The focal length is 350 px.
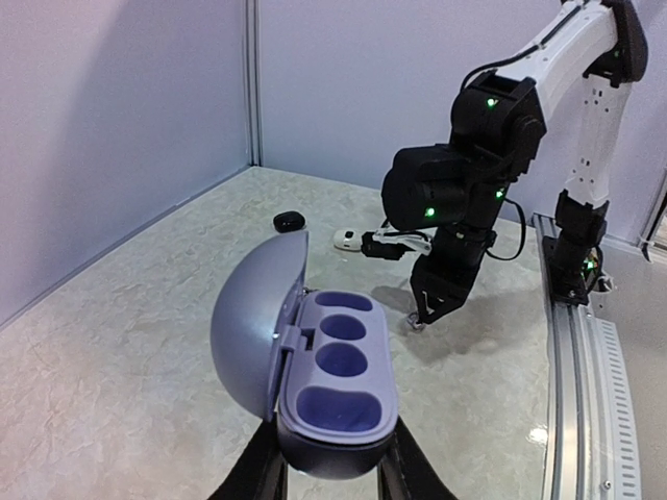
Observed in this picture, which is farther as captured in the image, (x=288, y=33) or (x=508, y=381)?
(x=288, y=33)

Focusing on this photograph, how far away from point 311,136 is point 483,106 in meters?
0.640

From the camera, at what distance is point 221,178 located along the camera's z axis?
857 millimetres

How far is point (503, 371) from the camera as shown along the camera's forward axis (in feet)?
1.209

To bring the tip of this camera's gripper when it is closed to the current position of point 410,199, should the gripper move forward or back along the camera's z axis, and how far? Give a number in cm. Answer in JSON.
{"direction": "forward", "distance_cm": 19.4}

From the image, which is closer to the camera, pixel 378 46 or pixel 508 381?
pixel 508 381

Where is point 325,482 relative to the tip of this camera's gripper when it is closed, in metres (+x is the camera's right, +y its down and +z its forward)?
(-0.005, 0.158, 0.173)

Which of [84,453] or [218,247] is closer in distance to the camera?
[84,453]

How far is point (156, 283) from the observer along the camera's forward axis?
1.598 feet

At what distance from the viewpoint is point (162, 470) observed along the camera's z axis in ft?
0.850

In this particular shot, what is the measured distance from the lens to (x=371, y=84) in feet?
2.420

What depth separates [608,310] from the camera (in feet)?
1.461

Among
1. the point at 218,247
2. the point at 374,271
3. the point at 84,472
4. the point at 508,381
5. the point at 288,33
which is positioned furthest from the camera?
the point at 288,33

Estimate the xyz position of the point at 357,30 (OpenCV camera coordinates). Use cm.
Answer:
(6.0, -47.4, 68.6)

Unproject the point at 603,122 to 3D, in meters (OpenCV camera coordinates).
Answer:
(0.365, -0.164, 0.358)

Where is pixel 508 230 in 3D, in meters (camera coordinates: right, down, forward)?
(0.356, -0.029, 0.653)

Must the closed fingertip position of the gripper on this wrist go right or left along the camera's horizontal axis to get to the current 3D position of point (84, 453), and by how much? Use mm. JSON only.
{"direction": "left", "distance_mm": 248}

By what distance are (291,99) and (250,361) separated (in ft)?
2.839

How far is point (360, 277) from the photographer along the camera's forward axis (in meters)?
0.519

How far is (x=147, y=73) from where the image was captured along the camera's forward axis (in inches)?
22.06

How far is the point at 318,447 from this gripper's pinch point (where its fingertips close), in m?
0.031

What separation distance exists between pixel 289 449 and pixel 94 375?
15.70 inches

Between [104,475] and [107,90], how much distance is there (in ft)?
1.897

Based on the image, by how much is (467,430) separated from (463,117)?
306 millimetres

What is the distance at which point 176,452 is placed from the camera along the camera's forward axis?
0.278 m

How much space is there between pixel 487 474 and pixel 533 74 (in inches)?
14.71

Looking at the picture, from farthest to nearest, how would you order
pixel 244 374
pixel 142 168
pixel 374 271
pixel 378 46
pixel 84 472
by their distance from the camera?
pixel 378 46 → pixel 142 168 → pixel 374 271 → pixel 84 472 → pixel 244 374
